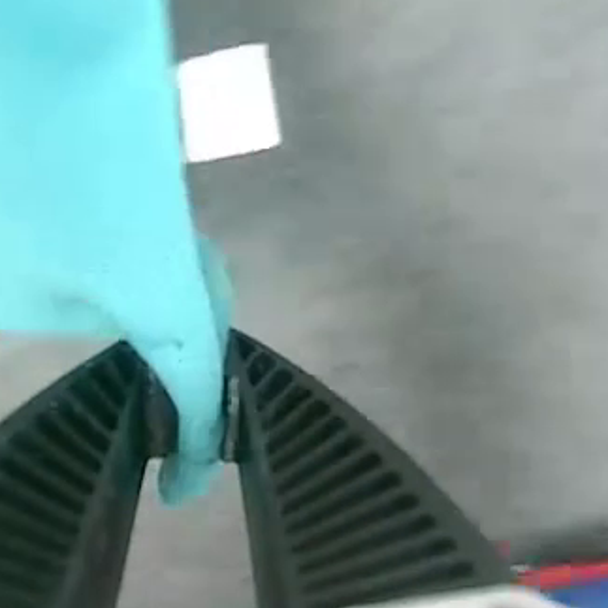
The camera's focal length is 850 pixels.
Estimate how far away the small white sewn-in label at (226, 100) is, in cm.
31.2
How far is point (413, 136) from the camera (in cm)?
33.8
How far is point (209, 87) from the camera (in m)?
0.312
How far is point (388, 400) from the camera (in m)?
0.336
